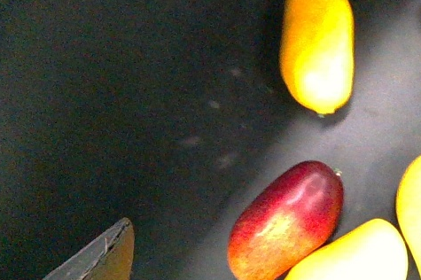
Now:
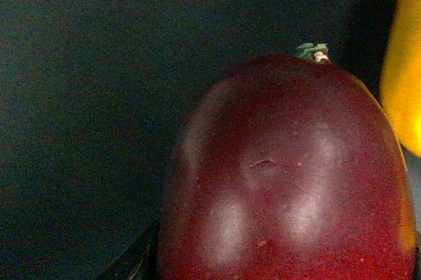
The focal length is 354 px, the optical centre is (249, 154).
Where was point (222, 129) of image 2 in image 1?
moved
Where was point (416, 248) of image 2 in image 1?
on the gripper
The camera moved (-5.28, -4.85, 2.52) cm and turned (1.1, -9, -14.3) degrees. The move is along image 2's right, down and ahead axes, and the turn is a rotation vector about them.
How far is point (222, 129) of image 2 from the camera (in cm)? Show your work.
Same point in image 1: it moved, so can't triangulate
Depth ≈ 7.4 cm
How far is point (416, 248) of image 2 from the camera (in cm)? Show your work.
Same point in image 1: it moves with the camera, so can't triangulate
Depth ≈ 8.3 cm
